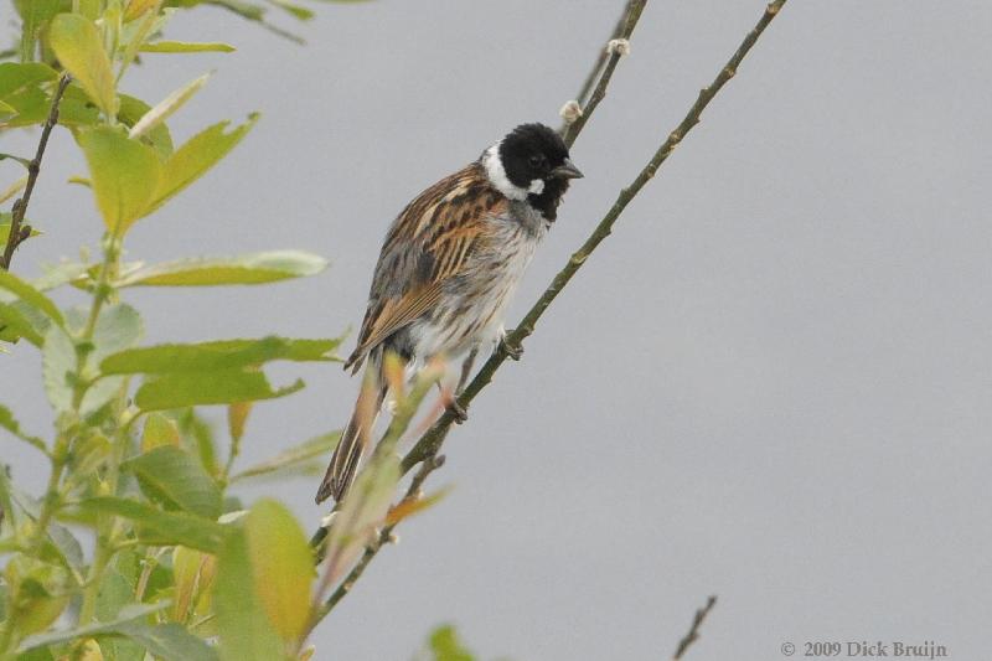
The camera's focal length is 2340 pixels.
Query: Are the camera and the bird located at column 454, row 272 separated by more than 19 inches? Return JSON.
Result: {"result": true}
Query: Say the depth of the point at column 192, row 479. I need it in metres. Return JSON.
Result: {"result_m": 0.289}
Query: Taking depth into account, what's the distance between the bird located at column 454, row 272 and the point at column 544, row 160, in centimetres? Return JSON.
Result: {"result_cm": 5.1}
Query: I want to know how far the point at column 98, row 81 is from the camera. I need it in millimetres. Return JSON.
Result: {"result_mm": 280}
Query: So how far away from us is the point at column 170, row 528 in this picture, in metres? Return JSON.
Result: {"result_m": 0.272}
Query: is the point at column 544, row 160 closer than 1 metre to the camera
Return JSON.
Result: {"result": true}
